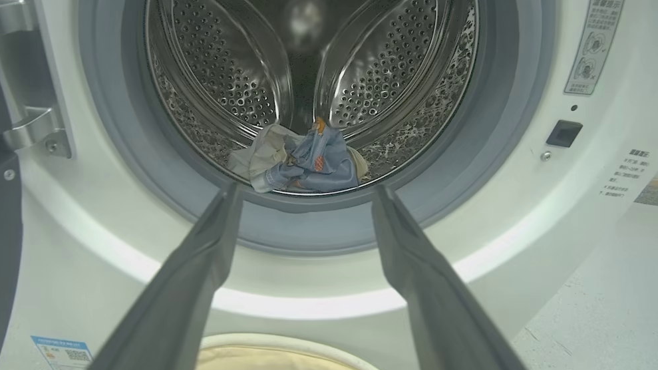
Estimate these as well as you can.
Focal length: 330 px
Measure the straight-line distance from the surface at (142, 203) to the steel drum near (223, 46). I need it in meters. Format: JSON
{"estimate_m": 0.339}
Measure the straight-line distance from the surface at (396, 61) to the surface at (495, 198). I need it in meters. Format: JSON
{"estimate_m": 0.335}
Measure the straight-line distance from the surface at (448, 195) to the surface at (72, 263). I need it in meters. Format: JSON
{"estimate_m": 0.354}
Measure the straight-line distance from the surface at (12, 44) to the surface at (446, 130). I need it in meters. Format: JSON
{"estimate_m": 0.340}
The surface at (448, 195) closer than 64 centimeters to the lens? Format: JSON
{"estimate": true}
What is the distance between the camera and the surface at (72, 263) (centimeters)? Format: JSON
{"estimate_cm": 29.7}
